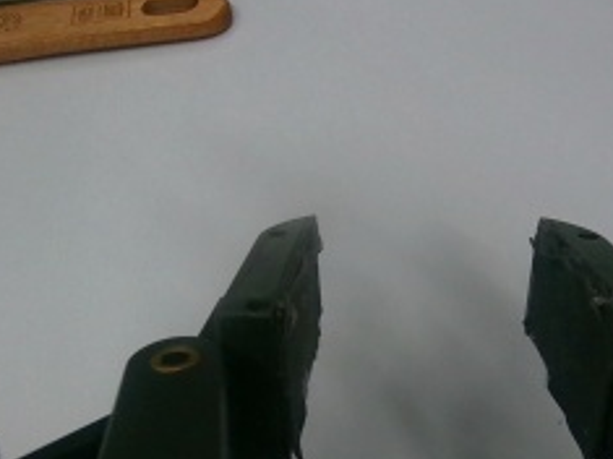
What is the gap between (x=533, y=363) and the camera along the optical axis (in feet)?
0.458

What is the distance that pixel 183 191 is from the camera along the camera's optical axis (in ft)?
0.585

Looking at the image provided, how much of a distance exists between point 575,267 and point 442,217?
0.276 ft

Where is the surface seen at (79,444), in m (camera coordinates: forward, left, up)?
(0.069, 0.026, -0.025)

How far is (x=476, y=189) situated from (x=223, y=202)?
3.03 inches

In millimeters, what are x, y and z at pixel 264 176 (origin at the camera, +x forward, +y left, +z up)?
(179, 12, 17)

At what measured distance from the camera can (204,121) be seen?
193 mm

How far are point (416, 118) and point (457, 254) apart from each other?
0.171 ft

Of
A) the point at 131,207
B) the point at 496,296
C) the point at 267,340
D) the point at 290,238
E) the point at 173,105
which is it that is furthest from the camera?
the point at 173,105

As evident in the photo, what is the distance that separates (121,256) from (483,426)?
0.359 feet

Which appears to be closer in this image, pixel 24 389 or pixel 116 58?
pixel 24 389

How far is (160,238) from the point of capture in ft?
0.560

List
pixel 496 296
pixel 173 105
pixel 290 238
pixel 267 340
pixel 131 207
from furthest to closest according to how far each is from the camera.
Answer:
1. pixel 173 105
2. pixel 131 207
3. pixel 496 296
4. pixel 290 238
5. pixel 267 340

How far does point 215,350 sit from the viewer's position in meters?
0.072

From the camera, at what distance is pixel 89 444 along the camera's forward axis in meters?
0.069

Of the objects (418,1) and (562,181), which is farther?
(418,1)

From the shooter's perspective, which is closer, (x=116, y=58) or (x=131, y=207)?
(x=131, y=207)

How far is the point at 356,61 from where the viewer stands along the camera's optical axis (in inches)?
7.95

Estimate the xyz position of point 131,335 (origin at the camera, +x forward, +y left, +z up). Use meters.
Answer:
(0.155, 0.046, -0.028)

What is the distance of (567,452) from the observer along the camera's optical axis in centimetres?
12.8

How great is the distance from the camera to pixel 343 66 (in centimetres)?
20.1

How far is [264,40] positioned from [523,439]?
0.159 m
